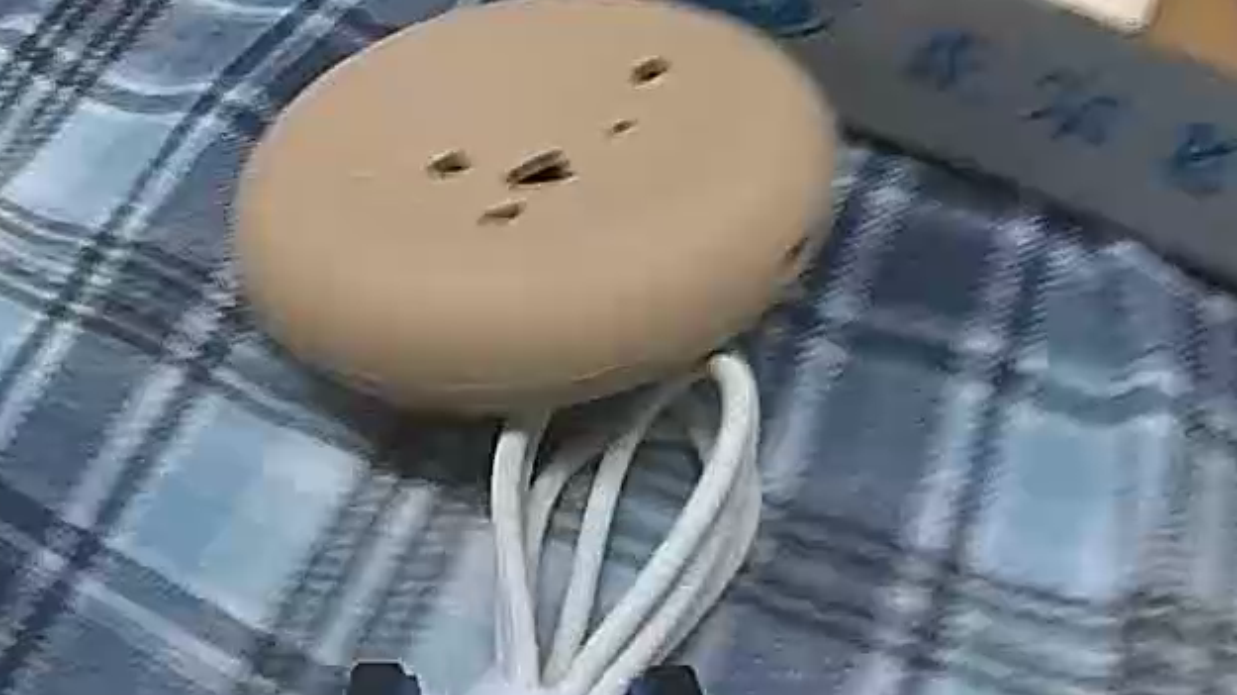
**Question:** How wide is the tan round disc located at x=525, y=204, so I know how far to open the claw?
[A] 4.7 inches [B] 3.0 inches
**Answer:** [B] 3.0 inches

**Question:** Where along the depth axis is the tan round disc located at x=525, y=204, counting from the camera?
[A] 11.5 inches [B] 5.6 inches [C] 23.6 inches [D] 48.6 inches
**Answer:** [B] 5.6 inches

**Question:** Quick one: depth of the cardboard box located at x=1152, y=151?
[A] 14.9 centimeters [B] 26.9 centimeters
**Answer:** [A] 14.9 centimeters

